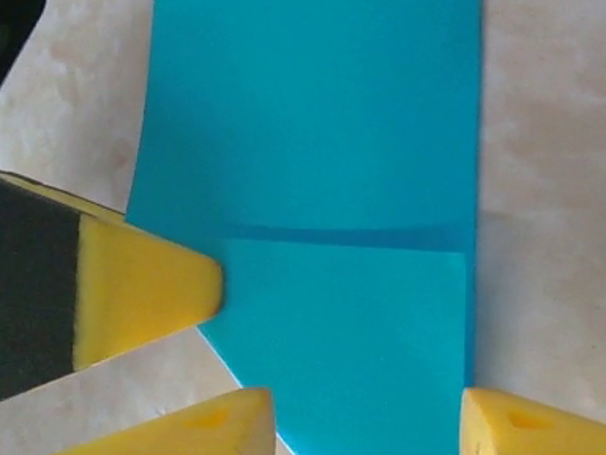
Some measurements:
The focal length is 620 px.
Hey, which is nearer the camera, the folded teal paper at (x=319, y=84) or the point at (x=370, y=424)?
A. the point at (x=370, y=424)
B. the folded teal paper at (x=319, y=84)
A.
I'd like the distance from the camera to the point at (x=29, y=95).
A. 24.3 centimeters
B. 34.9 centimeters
B.
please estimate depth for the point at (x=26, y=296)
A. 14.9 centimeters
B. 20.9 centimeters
A.
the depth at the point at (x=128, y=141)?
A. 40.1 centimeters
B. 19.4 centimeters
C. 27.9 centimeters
C.
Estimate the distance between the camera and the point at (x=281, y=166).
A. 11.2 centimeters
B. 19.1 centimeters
B.
